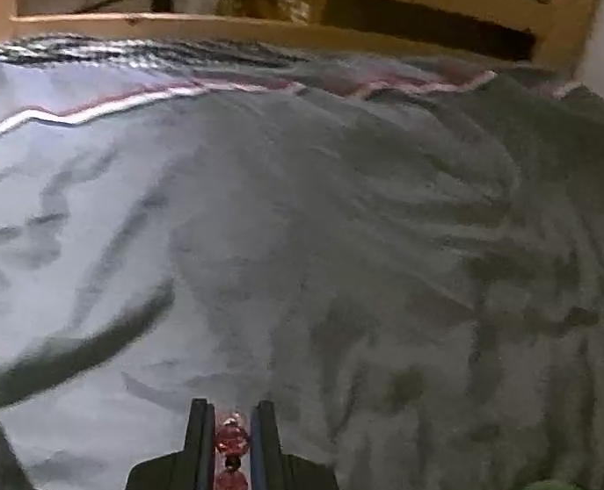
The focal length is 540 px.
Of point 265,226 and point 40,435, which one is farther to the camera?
point 265,226

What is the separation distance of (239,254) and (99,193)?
0.427 ft

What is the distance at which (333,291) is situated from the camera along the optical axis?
0.40 m

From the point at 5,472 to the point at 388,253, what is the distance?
34.0 cm

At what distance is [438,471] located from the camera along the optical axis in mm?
310

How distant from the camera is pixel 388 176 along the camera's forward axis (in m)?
0.53

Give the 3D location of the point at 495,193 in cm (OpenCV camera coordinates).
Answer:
(20.8, -5.7, 55.5)

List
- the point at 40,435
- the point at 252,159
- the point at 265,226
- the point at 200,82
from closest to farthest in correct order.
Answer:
the point at 40,435
the point at 265,226
the point at 252,159
the point at 200,82

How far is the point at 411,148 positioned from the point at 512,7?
0.61 m

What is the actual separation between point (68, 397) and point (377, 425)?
0.19 m

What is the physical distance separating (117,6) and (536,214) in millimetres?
1741

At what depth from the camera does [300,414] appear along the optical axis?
1.043 ft

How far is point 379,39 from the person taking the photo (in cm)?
93.4

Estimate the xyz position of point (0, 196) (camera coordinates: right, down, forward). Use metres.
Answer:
(-0.242, -0.044, 0.390)

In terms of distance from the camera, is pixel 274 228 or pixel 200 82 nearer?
pixel 274 228

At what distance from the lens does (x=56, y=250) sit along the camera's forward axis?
0.36 m

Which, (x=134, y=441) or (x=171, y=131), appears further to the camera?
(x=171, y=131)

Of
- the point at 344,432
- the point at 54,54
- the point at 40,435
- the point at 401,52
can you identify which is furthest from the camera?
the point at 401,52

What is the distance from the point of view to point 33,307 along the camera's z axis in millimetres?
312

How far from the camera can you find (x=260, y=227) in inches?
17.05

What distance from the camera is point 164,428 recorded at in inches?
11.05

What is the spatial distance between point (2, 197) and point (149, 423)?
238 mm

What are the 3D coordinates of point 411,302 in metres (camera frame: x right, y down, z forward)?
(0.086, 0.044, 0.417)
